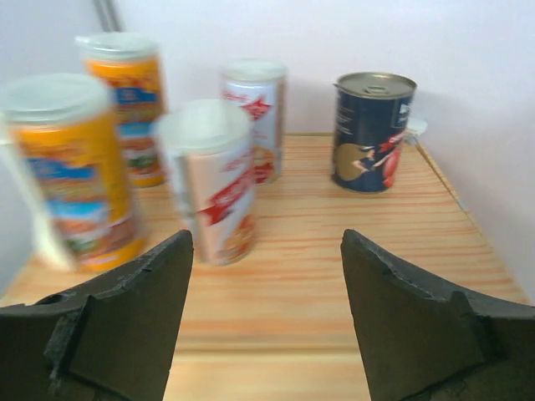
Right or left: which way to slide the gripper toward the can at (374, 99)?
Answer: right
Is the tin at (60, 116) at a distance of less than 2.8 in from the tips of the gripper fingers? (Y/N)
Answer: N.
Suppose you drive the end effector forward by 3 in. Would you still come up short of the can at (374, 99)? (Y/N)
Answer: Y.
